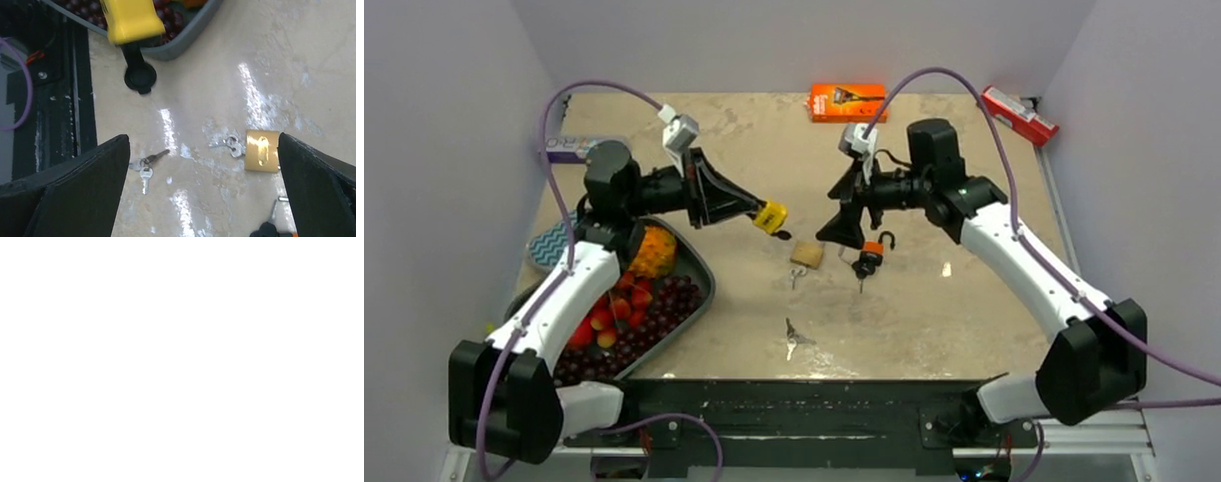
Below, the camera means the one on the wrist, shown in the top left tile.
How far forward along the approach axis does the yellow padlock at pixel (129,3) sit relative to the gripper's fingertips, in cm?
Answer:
4.2 centimeters
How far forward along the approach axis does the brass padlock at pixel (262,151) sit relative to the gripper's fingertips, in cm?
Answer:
9.7 centimeters
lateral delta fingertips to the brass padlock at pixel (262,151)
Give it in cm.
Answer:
Right 7.9 centimeters
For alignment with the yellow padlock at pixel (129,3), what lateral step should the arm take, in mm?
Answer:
Left 37 millimeters
